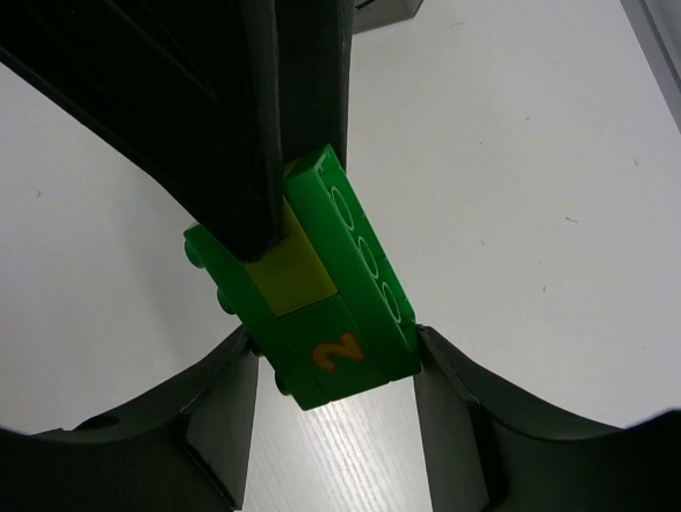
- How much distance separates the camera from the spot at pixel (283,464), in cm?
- 34.7 cm
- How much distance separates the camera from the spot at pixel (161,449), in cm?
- 6.6 cm
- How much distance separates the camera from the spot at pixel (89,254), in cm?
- 34.7 cm
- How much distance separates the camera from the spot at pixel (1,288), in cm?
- 33.5 cm
